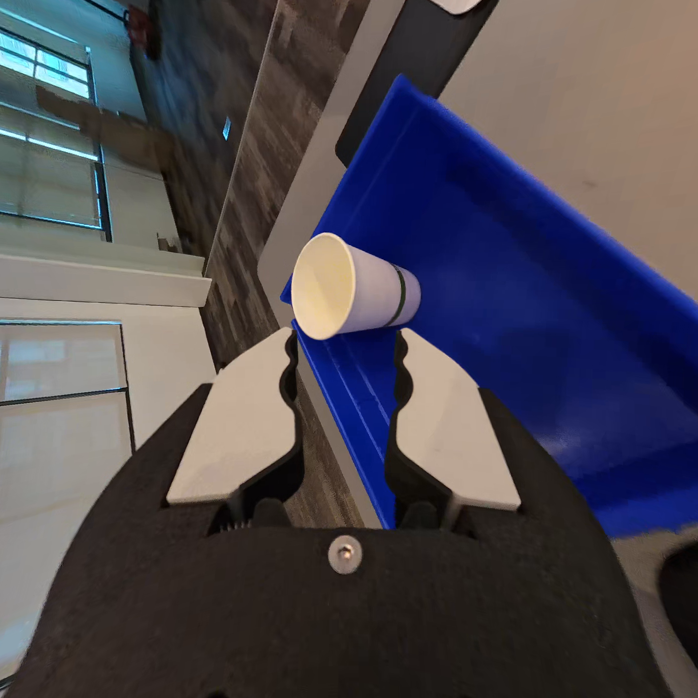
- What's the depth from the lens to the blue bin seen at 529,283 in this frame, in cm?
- That's 23.3 centimeters.
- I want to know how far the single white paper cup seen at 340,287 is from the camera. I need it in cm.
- About 24.0 centimeters.
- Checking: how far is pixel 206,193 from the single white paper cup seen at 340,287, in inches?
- 141.6 inches or so.
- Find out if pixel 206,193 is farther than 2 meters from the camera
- Yes
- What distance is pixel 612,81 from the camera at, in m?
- Maybe 0.193 meters.
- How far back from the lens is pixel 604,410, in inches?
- Estimated at 7.9 inches.
